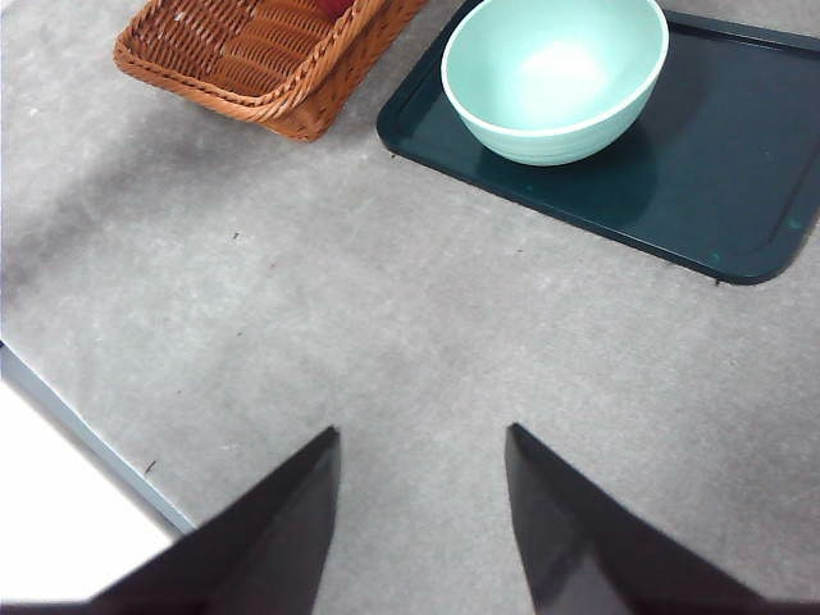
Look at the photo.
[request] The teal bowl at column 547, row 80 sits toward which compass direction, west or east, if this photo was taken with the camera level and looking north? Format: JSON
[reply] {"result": "east"}
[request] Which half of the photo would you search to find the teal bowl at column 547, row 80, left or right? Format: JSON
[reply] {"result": "right"}
